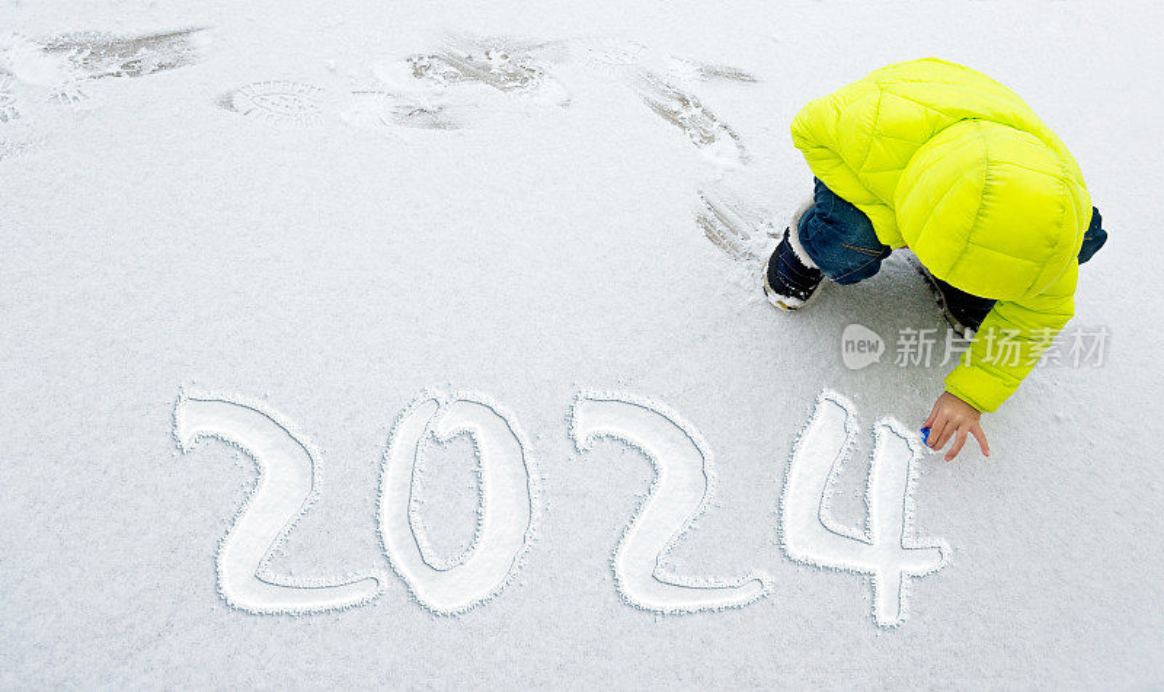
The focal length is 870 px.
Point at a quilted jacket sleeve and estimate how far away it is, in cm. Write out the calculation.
Position in the image: (1011, 345)
Edges: (961, 399), (1077, 265)
Size in the image = √((1077 - 961)² + (399 - 265)²) = 177 px
Actual size ≈ 26.0 cm
Distance = focal length × actual size / size in the image = 870 × 26.0 / 177 = 127.8 cm
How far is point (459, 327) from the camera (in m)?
1.470
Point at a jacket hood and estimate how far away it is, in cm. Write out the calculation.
Position in the image: (991, 210)
Edges: (907, 165), (1075, 256)
Size in the image = √((1075 - 907)² + (256 - 165)²) = 191 px
Actual size ≈ 23.6 cm
Distance = focal length × actual size / size in the image = 870 × 23.6 / 191 = 107.5 cm
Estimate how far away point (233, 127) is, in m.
1.705
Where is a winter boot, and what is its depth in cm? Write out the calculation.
Position in the image: (792, 271)
Edges: (787, 308), (800, 207)
Size in the image = √((800 - 787)² + (308 - 207)²) = 102 px
Actual size ≈ 17.4 cm
Distance = focal length × actual size / size in the image = 870 × 17.4 / 102 = 148.4 cm
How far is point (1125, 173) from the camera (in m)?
1.806
